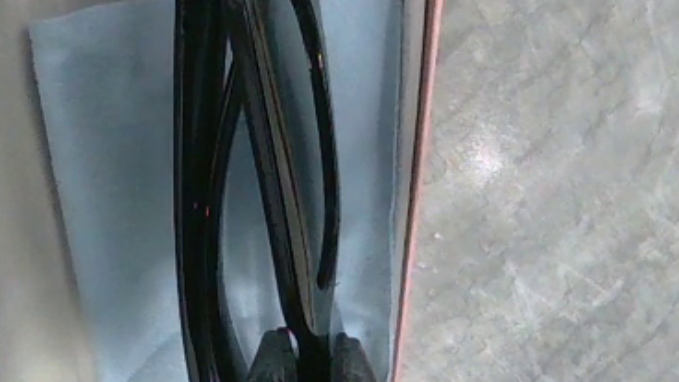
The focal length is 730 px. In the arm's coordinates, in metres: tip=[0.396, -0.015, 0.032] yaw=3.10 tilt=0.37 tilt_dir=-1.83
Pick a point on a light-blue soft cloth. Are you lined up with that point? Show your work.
Light-blue soft cloth: at (100, 56)
Spot straight below the gripper: (326, 303)
Gap right in the image ~ -0.042 m
Gap up in the image ~ 0.057 m
Image right, in the arm's axes = (cos(yaw), sin(yaw)) = (cos(3.10), sin(3.10)) = (-0.999, 0.042)
Image up, in the arm's axes = (-sin(yaw), cos(yaw)) = (-0.042, -0.999)
Move = gap right * image right + gap up * image up = -0.042 * (-0.999, 0.042) + 0.057 * (-0.042, -0.999) = (0.040, -0.059) m
New position = tip + move = (0.396, -0.015) + (0.040, -0.059) = (0.436, -0.074) m
Length of the move = sqrt(0.040**2 + (-0.059)**2) = 0.071 m
Lined up (within 0.02 m)? 0.071 >= 0.02, so no
